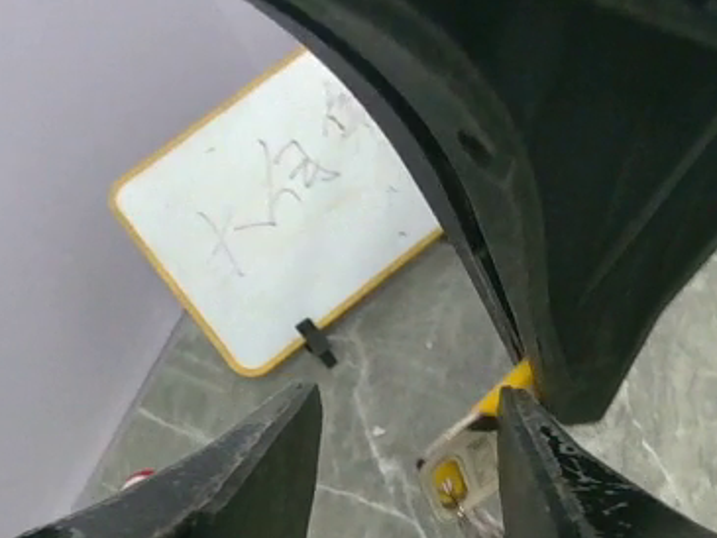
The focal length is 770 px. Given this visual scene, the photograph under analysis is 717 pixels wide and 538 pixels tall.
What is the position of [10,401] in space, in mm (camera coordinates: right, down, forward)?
(-271, 105, 625)

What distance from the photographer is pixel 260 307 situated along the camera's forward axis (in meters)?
0.61

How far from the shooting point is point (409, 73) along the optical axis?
89 millimetres

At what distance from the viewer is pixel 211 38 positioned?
0.82 metres

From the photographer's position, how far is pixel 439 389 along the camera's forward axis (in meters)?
0.53

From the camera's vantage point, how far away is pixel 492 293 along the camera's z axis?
0.14 meters

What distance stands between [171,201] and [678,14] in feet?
1.95

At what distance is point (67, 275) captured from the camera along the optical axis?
675mm

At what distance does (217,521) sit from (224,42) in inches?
31.97

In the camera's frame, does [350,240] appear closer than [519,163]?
No

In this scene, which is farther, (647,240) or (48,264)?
(48,264)

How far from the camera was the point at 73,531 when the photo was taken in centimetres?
7.5

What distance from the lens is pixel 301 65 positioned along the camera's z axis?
682 millimetres

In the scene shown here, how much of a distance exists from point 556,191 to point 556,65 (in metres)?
0.02

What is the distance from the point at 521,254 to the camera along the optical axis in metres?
0.11

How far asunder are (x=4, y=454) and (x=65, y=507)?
7.3 centimetres

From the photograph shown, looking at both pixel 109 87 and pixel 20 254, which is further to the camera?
pixel 109 87

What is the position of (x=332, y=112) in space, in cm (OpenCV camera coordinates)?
(-2.0, -13.1, 66.4)

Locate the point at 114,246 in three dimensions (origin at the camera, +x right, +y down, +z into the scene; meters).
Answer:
(-0.216, -0.019, 0.716)

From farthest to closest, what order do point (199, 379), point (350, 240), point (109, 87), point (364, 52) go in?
point (109, 87) > point (199, 379) > point (350, 240) > point (364, 52)

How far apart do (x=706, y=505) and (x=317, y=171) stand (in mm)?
398

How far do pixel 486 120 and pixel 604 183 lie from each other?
38 millimetres

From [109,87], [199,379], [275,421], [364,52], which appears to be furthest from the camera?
[109,87]
